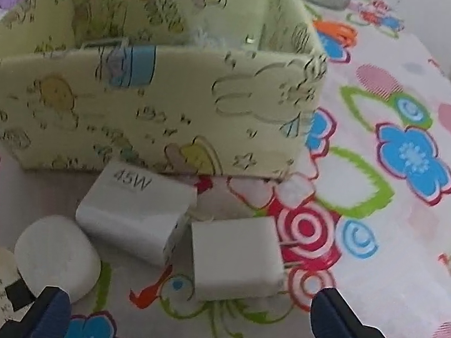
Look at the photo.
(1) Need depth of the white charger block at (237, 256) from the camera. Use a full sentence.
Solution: The white charger block at (237, 256) appears at a camera distance of 16.9 centimeters.
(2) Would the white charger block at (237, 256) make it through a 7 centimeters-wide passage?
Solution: yes
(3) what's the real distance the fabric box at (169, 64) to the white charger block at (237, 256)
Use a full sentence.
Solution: Taking depth into account, the fabric box at (169, 64) and the white charger block at (237, 256) are 9.8 centimeters apart.
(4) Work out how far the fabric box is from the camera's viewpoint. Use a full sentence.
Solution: Measured from the camera, the fabric box is 14.5 centimeters away.
